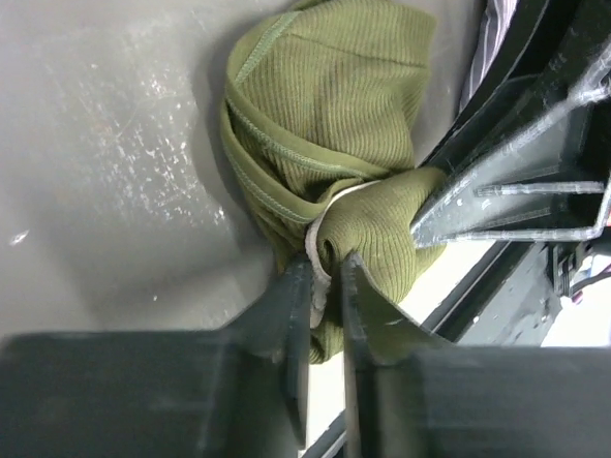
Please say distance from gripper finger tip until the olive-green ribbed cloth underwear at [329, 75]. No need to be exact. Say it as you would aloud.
three inches

